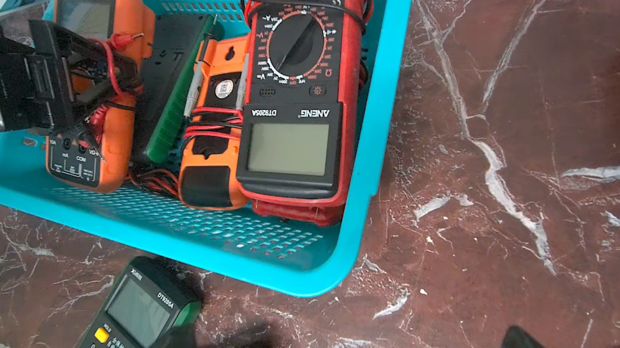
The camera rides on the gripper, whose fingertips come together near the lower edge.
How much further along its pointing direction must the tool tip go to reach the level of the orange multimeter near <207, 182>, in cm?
18.5 cm

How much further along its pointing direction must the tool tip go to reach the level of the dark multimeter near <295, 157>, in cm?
13.7 cm

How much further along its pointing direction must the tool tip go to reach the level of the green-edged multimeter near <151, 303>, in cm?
14.6 cm

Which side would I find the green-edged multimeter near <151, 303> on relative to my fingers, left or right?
Left

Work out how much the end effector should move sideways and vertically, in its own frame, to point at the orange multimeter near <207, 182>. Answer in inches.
Left: 4.9 in, down: 2.2 in

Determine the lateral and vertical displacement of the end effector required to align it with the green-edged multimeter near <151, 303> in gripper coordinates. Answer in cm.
Left: 18.1 cm, down: 15.5 cm

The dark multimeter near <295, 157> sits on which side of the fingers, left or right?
Left

